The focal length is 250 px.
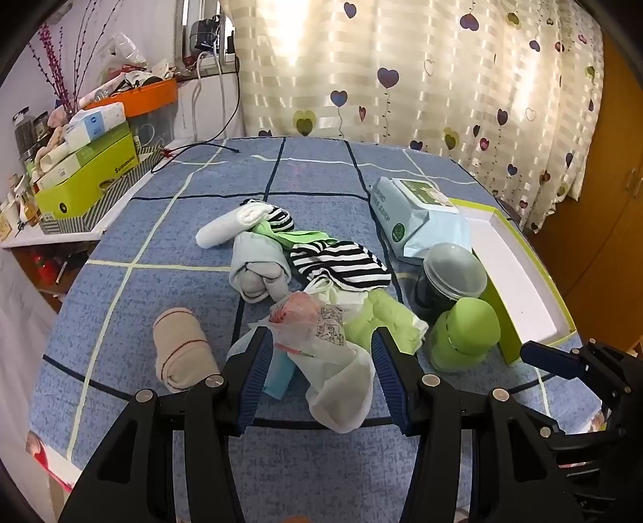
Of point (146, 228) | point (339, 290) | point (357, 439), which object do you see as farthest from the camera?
point (146, 228)

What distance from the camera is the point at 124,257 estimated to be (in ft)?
0.855

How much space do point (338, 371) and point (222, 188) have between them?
358 millimetres

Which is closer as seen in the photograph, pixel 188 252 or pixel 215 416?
pixel 215 416

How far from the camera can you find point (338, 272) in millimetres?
206

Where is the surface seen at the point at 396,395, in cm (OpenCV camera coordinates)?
(2.9, 4.7, 8.0)

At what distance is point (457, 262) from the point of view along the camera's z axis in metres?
0.223

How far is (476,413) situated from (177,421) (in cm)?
10.1

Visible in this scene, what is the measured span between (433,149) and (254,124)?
56.2 cm

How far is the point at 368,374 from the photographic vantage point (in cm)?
16.0

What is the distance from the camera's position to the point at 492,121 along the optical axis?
592 millimetres

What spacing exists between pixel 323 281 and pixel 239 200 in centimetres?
22.2

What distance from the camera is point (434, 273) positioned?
0.212m

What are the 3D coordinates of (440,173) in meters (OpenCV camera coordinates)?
(0.297, -0.236, 0.525)

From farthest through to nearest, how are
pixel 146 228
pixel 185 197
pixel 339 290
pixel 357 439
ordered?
pixel 185 197, pixel 146 228, pixel 339 290, pixel 357 439

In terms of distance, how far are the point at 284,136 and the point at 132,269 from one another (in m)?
0.535

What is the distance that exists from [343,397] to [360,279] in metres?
0.097

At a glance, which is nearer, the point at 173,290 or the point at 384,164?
the point at 173,290

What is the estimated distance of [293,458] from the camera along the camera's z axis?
143 millimetres

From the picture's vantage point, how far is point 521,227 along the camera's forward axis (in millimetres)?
834

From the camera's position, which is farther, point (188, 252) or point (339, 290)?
point (188, 252)

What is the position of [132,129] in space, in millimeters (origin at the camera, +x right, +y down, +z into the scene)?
(-490, -367, 426)

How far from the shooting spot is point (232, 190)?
0.378 m
